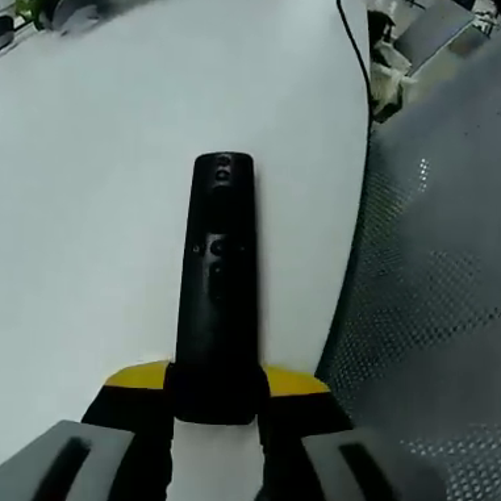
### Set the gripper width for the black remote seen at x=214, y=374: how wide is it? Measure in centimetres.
3.4

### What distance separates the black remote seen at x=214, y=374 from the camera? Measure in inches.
3.9

